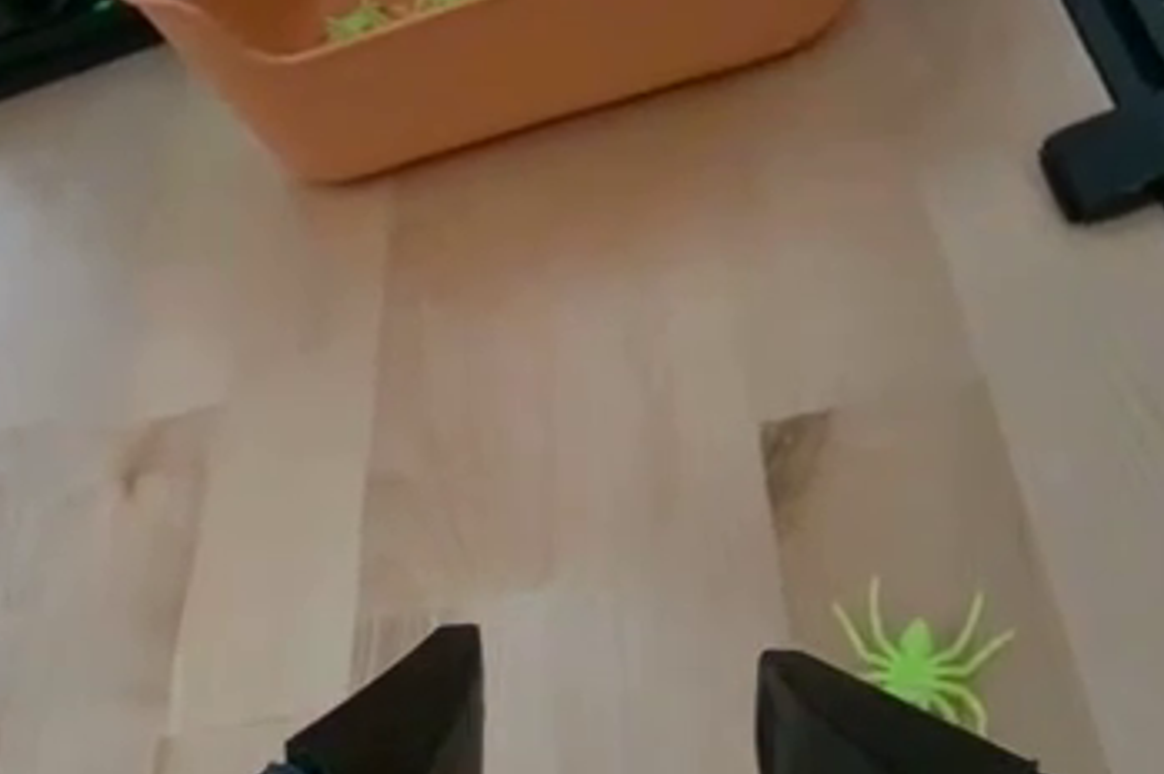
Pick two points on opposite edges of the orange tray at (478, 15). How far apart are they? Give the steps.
Actual span ~ 17.6 cm
Opposite edges: (165, 38), (815, 38)
Apparent span = 815 - 165 = 650 px
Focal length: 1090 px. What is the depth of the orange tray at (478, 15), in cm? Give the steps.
Depth = focal length * actual span / apparent span = 1090 * 17.6 / 650 = 29.5 cm
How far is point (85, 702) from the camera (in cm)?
25.8
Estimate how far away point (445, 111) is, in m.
0.307
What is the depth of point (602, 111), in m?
0.315
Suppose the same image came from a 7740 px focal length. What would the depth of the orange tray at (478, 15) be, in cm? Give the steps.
Depth = focal length * actual span / apparent span = 7740 * 17.6 / 650 = 209.6 cm
